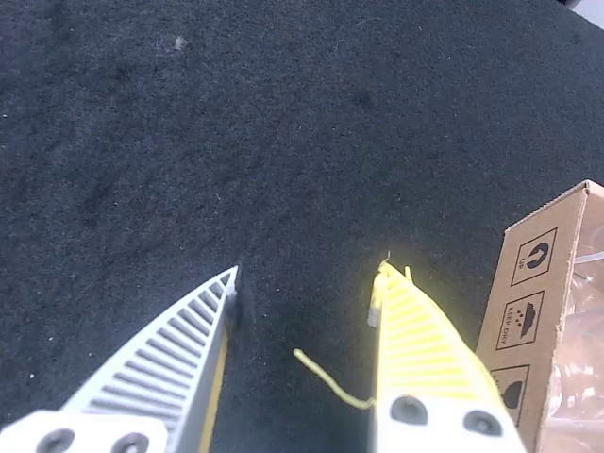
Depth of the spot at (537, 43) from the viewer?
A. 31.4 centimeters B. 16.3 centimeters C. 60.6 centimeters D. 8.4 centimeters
A. 31.4 centimeters

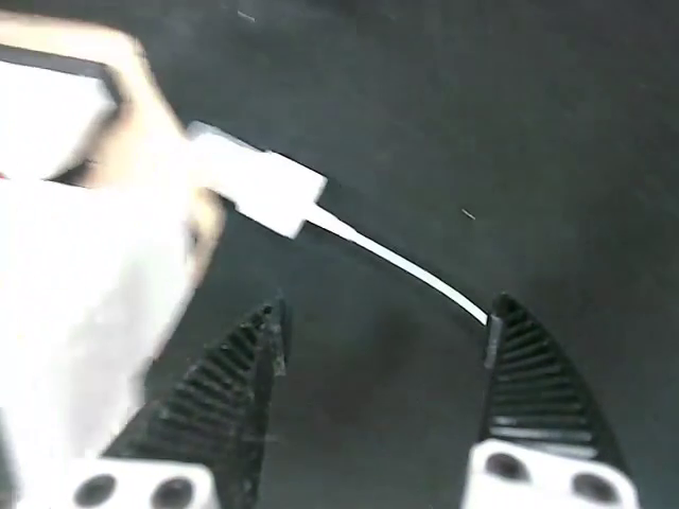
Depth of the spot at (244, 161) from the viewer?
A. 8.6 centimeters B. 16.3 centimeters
B. 16.3 centimeters

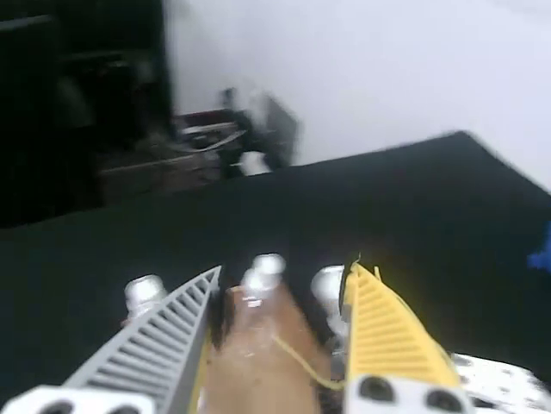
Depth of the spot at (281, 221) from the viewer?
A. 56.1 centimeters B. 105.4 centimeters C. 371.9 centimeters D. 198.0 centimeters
A. 56.1 centimeters

